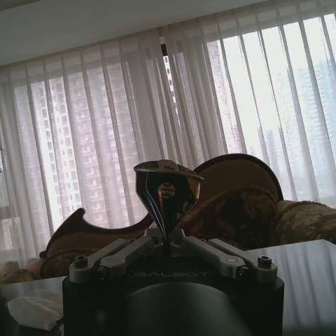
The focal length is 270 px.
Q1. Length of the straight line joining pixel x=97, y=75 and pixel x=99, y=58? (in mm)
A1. That's roughly 156 millimetres.

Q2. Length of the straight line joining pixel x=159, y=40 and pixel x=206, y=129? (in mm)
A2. That's roughly 908 millimetres.

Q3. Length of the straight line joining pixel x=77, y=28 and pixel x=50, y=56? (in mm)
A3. That's roughly 614 millimetres.

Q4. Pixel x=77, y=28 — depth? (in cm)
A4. Roughly 201.5 centimetres from the viewpoint.

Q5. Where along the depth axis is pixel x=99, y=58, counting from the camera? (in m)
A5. I'd say 2.451 metres.

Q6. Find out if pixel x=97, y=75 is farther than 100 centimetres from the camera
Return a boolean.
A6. true

